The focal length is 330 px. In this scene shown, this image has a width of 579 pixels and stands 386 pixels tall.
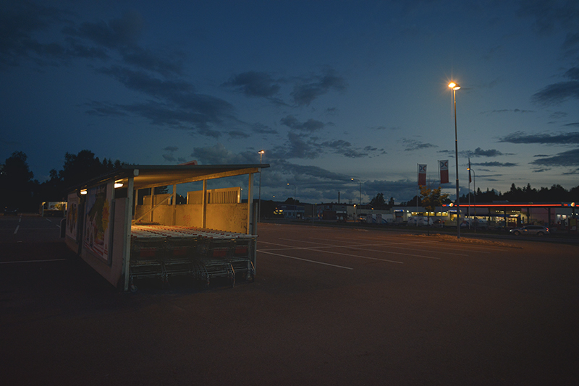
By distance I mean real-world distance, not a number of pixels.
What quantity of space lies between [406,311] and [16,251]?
1544 cm

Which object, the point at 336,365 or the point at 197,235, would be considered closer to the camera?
the point at 336,365

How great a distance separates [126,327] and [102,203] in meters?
5.09

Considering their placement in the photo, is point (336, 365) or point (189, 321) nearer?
point (336, 365)

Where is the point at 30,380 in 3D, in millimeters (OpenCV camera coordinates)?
(-2698, 1953, 3395)

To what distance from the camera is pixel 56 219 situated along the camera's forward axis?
49.3 m

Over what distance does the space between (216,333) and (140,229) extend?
6.84 m

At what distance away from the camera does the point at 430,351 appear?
4.37 metres

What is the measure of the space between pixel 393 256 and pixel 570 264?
6.60 meters

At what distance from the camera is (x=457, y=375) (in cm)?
372

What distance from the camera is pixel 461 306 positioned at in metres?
6.53

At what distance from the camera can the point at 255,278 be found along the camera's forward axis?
8898 mm

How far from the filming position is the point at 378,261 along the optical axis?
41.9ft

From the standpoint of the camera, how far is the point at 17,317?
535cm

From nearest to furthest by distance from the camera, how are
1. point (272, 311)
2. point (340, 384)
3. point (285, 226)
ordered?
point (340, 384) → point (272, 311) → point (285, 226)

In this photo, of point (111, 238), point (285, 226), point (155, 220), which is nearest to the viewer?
point (111, 238)

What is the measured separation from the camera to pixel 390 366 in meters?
3.91

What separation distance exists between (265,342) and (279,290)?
3132mm

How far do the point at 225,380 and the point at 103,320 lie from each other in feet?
9.82

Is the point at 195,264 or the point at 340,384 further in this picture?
the point at 195,264

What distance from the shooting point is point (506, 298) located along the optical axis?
726cm

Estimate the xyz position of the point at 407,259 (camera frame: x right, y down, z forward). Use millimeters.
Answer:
(4799, 2732, 13320)

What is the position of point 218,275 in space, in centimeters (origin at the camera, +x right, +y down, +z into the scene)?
(-173, 201, 793)
